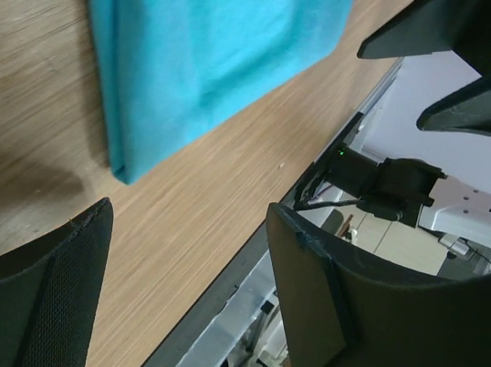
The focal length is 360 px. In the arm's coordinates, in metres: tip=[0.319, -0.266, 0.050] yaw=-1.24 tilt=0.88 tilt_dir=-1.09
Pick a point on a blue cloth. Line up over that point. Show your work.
Blue cloth: pixel (203, 25)
Going straight down, the gripper lands at: (130, 165)
Error right in the picture ~ 0.033 m
Error up in the picture ~ 0.059 m
Picture right, in the arm's axes = (cos(yaw), sin(yaw)) = (cos(-1.24), sin(-1.24)) = (0.325, -0.946)
Picture up, in the arm's axes = (-sin(yaw), cos(yaw)) = (0.946, 0.325)
Move = error right * picture right + error up * picture up = 0.033 * (0.325, -0.946) + 0.059 * (0.946, 0.325) = (0.067, -0.012) m
New position = tip + move = (0.319, -0.266) + (0.067, -0.012) = (0.386, -0.278) m
Distance to move = sqrt(0.067**2 + (-0.012)**2) = 0.068 m
Lined up already (within 0.02 m)? 0.068 >= 0.02, so no
